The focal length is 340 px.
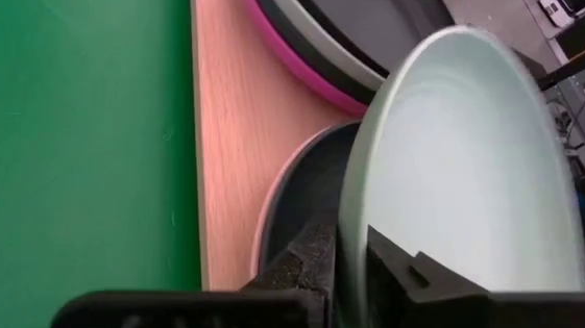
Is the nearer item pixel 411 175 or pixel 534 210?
pixel 411 175

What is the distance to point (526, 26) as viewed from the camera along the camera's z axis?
3.650 metres

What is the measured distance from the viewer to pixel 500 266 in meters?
0.179

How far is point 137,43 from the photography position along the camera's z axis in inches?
8.78

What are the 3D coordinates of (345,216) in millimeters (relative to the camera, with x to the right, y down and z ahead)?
(14, 14, 91)

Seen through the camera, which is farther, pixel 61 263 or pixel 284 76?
pixel 284 76

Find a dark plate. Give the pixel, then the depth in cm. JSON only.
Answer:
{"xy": [303, 191], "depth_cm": 17.5}

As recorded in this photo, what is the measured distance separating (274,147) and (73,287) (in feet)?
0.382

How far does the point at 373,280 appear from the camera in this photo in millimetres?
79

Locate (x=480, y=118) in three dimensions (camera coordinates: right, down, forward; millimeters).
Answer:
(100, -25, 175)

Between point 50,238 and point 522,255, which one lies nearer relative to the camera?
point 50,238

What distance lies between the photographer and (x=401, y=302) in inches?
2.39

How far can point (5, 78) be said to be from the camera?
17.7 centimetres

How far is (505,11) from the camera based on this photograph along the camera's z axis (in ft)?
11.480

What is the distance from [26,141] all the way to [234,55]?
0.379 ft

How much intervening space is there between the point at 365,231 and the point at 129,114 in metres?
0.170

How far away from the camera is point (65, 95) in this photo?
18.8 cm

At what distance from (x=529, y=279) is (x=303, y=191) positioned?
0.441 ft
